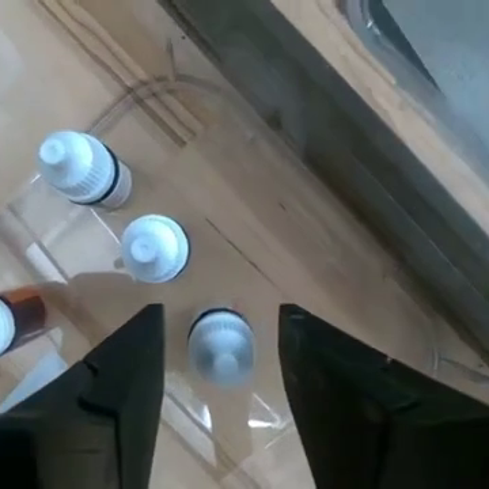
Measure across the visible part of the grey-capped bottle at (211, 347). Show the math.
Actual size ≈ 1.6 cm
Endpoints: (188, 347), (253, 347)
Size in the image = 253 − 188 = 65 px
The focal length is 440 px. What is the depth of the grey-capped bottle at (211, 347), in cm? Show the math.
Distance from the camera = focal length × actual size ÷ size in the image = 440 × 1.6 ÷ 65 = 10.8 cm
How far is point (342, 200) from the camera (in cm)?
14.1
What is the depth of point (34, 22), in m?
0.15
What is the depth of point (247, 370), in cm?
10.5
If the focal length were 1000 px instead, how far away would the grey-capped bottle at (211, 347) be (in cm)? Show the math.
Distance from the camera = focal length × actual size ÷ size in the image = 1000 × 1.6 ÷ 65 = 24.6 cm
